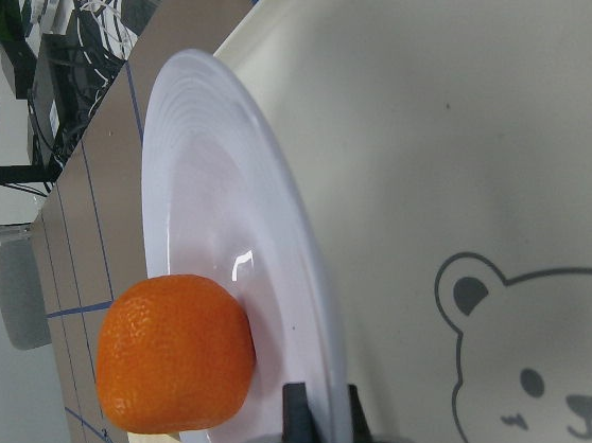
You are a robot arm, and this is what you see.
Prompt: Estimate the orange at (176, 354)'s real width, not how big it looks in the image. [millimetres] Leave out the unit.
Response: 65

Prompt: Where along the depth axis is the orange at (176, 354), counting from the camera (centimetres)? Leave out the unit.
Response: 18.7

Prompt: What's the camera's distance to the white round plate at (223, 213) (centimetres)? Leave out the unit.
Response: 23.1

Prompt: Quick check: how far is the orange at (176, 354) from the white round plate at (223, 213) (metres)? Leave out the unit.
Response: 0.072

